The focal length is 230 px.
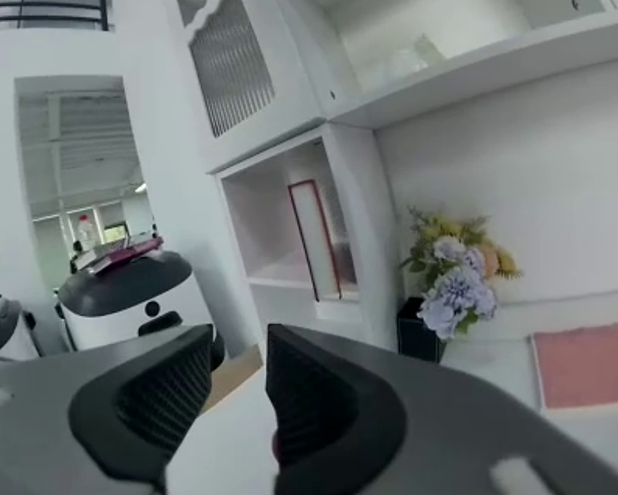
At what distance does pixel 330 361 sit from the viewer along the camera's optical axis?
0.259ft

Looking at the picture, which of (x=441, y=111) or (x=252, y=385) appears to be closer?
(x=441, y=111)

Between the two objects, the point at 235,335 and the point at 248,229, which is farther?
the point at 235,335

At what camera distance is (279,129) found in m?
0.338

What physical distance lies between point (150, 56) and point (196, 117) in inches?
39.20

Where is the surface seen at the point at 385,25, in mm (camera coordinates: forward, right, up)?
(390, 198, 466)

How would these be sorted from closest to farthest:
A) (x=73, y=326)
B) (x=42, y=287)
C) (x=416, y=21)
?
1. (x=416, y=21)
2. (x=73, y=326)
3. (x=42, y=287)

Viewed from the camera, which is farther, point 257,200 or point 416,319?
point 257,200

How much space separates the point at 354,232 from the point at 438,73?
23.3 cm

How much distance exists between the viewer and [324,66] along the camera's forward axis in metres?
0.337

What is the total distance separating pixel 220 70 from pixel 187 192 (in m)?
0.721

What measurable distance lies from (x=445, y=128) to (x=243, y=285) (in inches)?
21.61

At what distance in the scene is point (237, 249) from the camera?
19.91 inches

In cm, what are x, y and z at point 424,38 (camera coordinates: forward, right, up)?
(30.1, 21.6, 33.2)

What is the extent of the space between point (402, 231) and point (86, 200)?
472.7 cm

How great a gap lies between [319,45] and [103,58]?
1.753 metres

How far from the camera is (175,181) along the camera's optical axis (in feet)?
3.261

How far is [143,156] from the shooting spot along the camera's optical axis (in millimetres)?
1109

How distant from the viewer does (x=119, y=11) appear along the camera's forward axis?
0.826 metres

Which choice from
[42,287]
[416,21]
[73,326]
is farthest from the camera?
[42,287]

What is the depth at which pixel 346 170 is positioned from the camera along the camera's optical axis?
1.131 ft

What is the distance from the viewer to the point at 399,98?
0.964 feet

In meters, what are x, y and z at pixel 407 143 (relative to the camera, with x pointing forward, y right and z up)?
(0.479, 0.219, 0.213)
